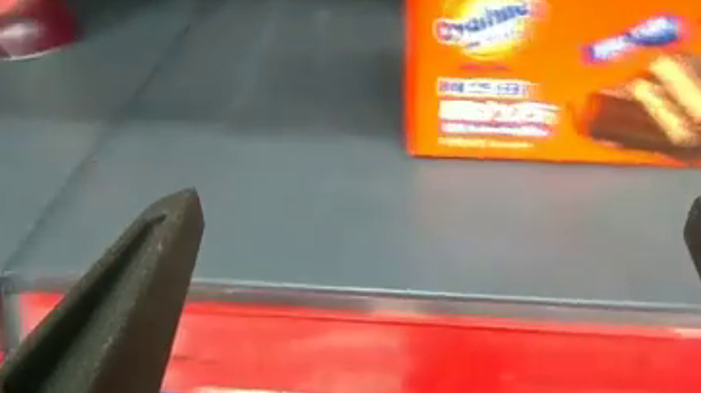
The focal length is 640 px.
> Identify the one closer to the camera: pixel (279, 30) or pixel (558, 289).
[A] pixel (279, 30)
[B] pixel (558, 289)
B
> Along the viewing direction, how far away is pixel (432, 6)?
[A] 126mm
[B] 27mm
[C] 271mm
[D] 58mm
C
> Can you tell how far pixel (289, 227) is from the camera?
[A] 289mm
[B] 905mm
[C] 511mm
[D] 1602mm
A
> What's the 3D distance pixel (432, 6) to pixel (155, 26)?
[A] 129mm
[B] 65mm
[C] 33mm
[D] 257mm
D
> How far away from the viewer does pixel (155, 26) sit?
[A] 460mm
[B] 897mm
A
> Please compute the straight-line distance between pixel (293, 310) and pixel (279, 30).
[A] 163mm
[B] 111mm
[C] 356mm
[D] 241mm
D
